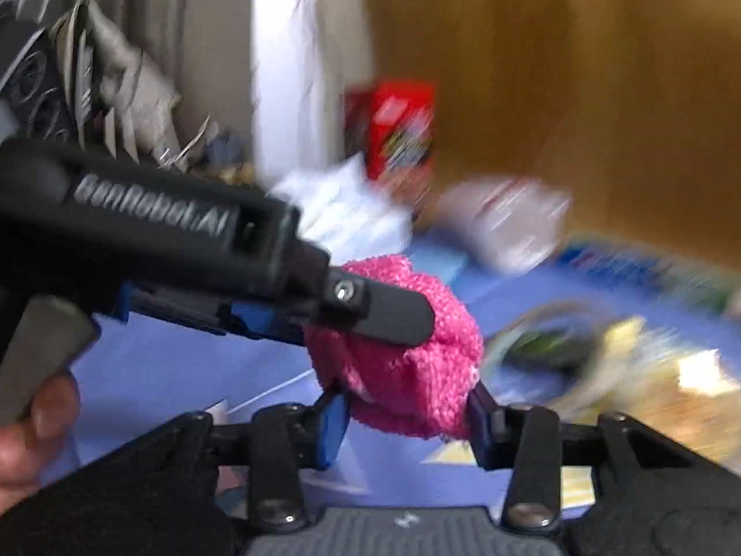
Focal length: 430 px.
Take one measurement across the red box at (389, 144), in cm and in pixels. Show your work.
Physical span ≈ 10.9 cm
Opposite edges: (345, 142), (432, 146)
Span in pixels = √((432 - 345)² + (146 - 142)²) = 87 px
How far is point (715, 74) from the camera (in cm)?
33.5
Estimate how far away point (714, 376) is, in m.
0.185
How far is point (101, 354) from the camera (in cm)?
29.0
